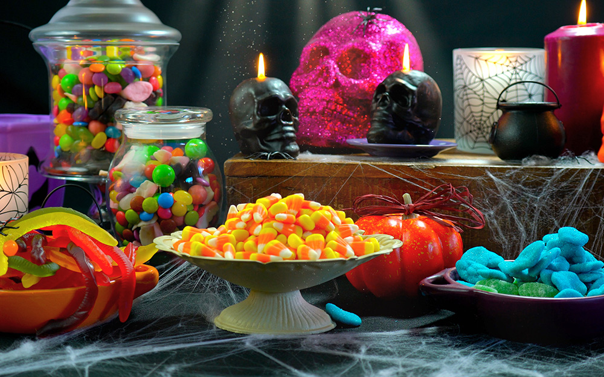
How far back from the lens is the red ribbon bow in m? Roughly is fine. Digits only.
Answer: 1.03
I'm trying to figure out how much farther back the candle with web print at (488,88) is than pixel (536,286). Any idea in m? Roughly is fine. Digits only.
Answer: 0.31
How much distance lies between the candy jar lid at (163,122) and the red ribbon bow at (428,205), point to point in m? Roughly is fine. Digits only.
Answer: 0.29
